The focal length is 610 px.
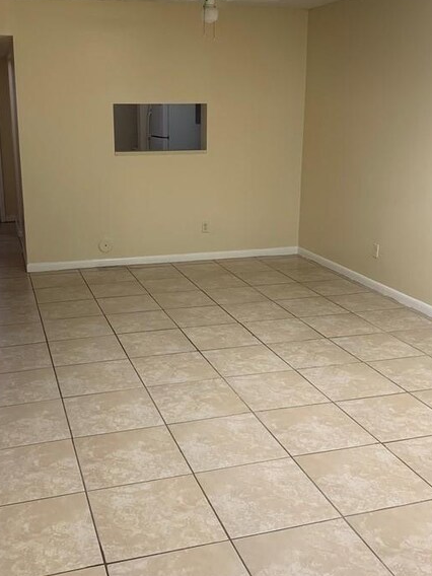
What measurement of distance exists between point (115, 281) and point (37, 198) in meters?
1.01

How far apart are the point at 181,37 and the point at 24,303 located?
2683 mm

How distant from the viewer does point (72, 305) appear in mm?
4458

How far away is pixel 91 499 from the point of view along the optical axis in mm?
2259

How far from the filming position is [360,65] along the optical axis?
4.85 meters

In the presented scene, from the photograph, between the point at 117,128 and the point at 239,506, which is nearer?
the point at 239,506

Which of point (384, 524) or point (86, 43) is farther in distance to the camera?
point (86, 43)

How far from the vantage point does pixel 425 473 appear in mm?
2479

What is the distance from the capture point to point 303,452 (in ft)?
8.52

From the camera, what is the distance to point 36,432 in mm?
2697

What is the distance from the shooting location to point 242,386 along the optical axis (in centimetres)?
319

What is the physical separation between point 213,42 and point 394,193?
7.09ft

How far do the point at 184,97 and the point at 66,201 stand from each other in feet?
4.60

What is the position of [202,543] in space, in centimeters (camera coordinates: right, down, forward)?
(-5, 84, 205)

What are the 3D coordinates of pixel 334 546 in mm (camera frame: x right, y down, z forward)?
(387, 850, 2063)

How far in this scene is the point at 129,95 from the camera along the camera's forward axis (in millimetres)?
5233

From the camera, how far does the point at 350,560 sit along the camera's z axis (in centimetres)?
200

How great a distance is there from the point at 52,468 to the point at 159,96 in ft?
12.4

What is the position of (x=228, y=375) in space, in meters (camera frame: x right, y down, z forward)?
(0.07, 0.47, 3.32)

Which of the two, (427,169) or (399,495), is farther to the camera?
(427,169)

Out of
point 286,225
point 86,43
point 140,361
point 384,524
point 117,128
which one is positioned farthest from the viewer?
point 117,128

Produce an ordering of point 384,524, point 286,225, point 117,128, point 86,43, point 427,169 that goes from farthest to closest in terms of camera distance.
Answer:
point 117,128 > point 286,225 > point 86,43 > point 427,169 > point 384,524

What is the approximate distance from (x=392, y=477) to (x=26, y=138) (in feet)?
13.1
